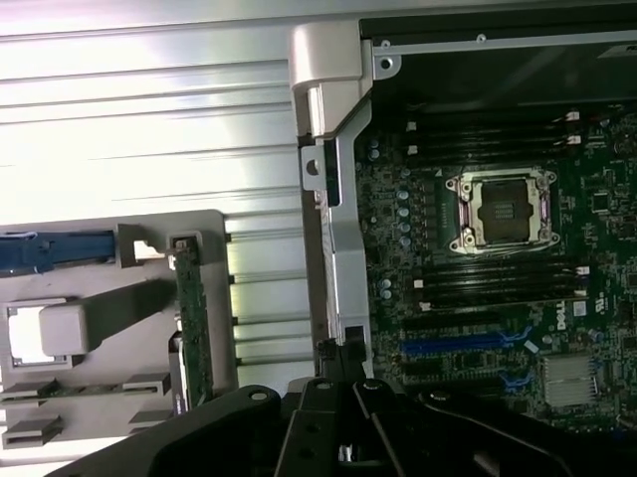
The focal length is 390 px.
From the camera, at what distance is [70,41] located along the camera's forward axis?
364mm

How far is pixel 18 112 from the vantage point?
0.367 metres

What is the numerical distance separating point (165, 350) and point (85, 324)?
0.150m

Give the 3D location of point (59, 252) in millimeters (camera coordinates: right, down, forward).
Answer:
(-170, 6, 256)

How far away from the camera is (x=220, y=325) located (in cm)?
37.0

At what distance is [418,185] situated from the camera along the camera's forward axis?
0.353m

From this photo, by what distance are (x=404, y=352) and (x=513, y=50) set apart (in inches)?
9.91

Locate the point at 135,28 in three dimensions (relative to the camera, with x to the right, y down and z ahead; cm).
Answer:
(-17.0, -20.2, 36.3)

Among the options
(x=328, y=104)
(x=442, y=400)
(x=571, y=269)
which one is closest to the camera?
(x=442, y=400)

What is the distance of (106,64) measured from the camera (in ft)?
1.194

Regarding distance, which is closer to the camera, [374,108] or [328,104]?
[328,104]

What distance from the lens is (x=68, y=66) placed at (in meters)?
0.364

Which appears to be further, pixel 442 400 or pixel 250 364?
pixel 250 364

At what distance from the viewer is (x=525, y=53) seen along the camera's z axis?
0.709 feet

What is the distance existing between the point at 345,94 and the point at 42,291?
33.9cm

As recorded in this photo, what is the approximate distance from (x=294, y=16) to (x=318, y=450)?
0.380m

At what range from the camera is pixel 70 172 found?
368 mm
